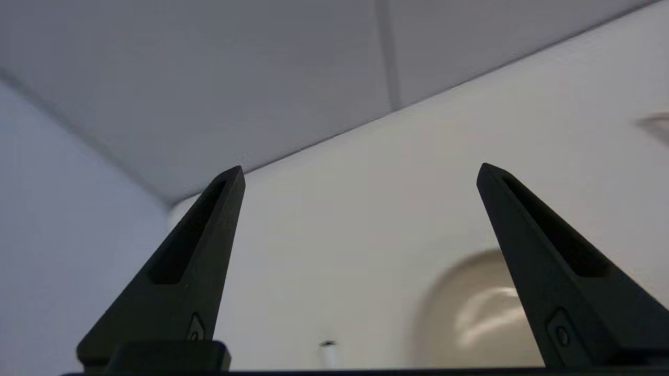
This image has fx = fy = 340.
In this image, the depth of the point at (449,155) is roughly 47.6 cm.
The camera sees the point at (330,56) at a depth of 43.1 cm.
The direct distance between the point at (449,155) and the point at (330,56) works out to 21.1 cm.
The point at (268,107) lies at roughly 46.2 cm from the camera.
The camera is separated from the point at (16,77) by 33.8 cm.
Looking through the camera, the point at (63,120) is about 37.9 cm away.
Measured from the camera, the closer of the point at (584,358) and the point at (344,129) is the point at (584,358).
